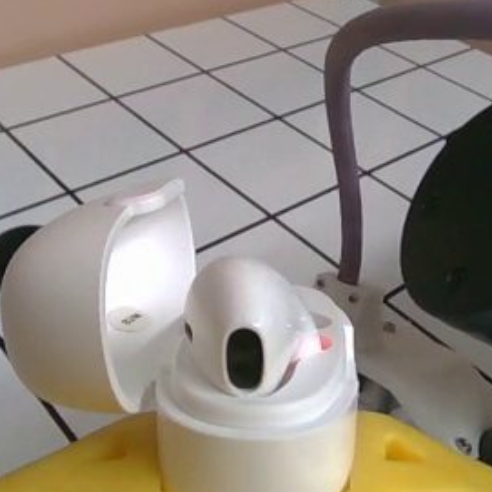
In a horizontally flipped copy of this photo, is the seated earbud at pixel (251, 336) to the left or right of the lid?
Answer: left
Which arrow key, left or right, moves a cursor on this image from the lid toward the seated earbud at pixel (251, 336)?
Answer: right
